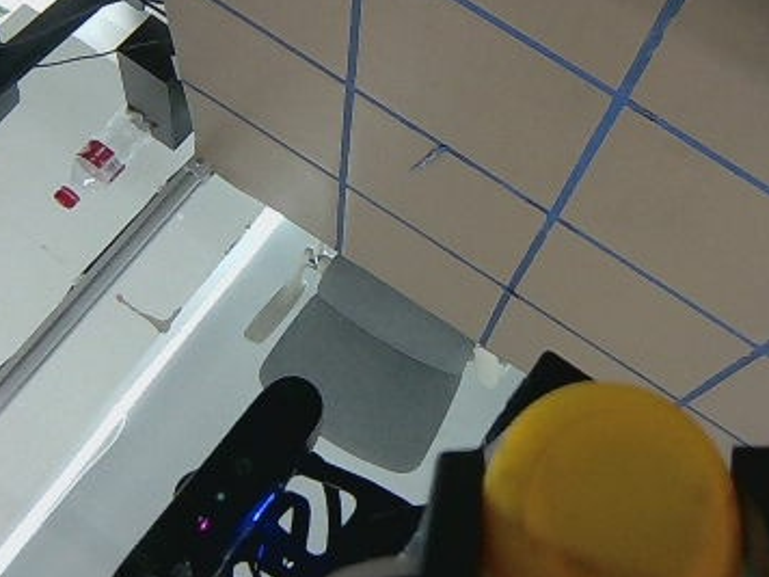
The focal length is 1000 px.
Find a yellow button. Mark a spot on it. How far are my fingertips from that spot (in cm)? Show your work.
Where the fingertips would meet: at (608, 511), depth ≈ 16.0 cm
Yellow button: at (612, 524), depth ≈ 14.2 cm
Forward = object depth - fingertip depth = 14.2 - 16.0 = -1.8 cm
Right of the fingertips ≈ -0.1 cm
Down from the fingertips ≈ -0.5 cm
Total distance = sqrt(forward^2 + right^2 + down^2) = sqrt((-1.8)^2 + (-0.1)^2 + (-0.5)^2) = 1.9 cm
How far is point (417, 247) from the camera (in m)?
1.21
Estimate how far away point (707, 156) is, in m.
0.76
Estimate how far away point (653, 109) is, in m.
0.75
